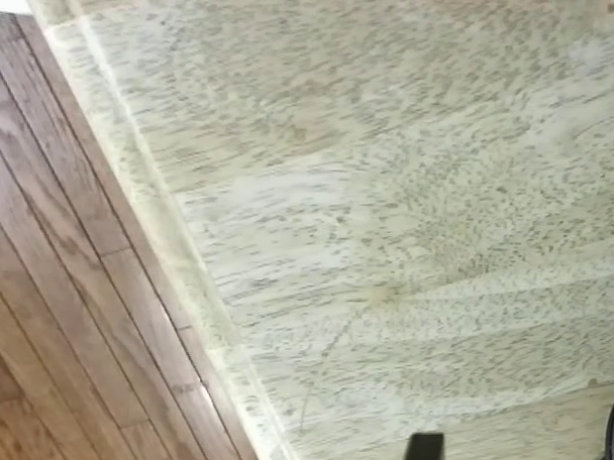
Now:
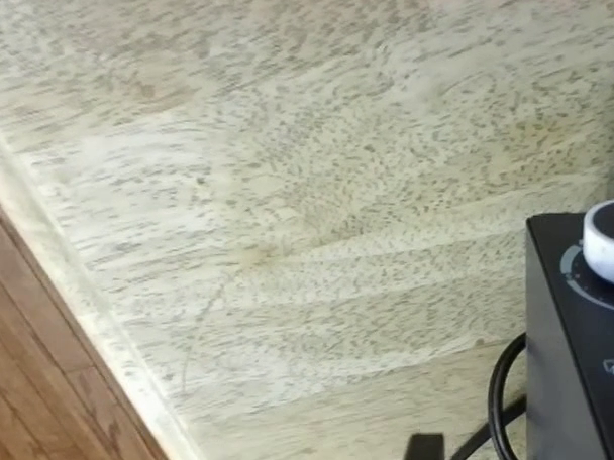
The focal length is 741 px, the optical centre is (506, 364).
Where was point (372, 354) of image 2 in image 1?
[486, 392]
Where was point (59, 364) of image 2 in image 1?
[115, 418]
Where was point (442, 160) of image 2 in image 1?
[570, 202]
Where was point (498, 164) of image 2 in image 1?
out of view
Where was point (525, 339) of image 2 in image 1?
out of view
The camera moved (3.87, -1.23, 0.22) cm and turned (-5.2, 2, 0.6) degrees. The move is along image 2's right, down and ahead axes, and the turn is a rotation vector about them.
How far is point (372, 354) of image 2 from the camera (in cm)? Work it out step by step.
Same point in image 1: (486, 392)
Lens distortion: small
With the camera's turn undone = (486, 392) rotated by (5.2, -2, -0.6) degrees = (460, 325)
Parallax in x = 460 − 372 = 88 px
Pixels from centre = 460 − 506 = -46 px
Depth = (focal length × move right − pixels from centre × move ahead) / parallax = (741 × 3.87 − (-46) × 0.22) / 88 = (2867.67 − (-10.12)) / 88 = 2877.79 / 88 = 32.7 cm
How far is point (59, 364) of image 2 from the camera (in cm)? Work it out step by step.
Same point in image 1: (115, 418)
Lens distortion: small
With the camera's turn undone = (115, 418) rotated by (5.2, -2, -0.6) degrees = (83, 355)
Parallax in x = 83 − 59 = 24 px
Pixels from centre = 83 − 506 = -423 px
Depth = (focal length × move right − pixels from centre × move ahead) / parallax = (741 × 3.87 − (-423) × 0.22) / 24 = (2867.67 − (-93.06)) / 24 = 2960.73 / 24 = 123.4 cm
